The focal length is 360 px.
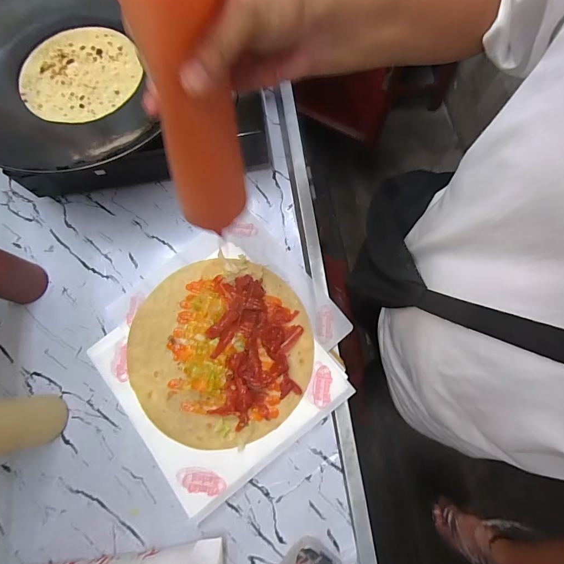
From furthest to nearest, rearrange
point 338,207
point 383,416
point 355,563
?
point 338,207 > point 383,416 > point 355,563

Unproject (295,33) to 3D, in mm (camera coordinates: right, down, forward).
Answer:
(8, -151, 218)

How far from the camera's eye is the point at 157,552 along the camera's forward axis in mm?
425

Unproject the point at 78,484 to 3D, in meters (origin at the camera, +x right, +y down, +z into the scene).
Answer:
(-0.257, 0.256, 0.458)

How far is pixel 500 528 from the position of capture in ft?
1.764

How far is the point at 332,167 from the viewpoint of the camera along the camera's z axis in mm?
1768

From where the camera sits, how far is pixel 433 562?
167.6 cm

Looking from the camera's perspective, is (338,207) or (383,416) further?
(338,207)

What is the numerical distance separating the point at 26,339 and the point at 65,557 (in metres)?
0.273

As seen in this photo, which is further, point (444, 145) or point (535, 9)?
point (444, 145)

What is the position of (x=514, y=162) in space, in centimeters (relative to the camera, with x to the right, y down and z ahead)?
(15.9, -8.2, 24.5)

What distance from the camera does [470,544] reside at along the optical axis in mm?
544

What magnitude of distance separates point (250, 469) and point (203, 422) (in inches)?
3.24

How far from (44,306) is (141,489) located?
0.282m

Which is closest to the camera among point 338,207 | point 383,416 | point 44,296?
point 44,296

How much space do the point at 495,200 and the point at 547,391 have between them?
0.138m

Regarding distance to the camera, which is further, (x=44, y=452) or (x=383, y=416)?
(x=383, y=416)

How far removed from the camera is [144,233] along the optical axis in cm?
53.3

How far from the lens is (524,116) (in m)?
0.241

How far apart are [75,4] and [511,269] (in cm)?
60.8

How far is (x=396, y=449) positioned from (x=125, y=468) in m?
1.120

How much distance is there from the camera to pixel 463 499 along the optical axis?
1280 millimetres

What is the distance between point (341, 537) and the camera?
439 mm
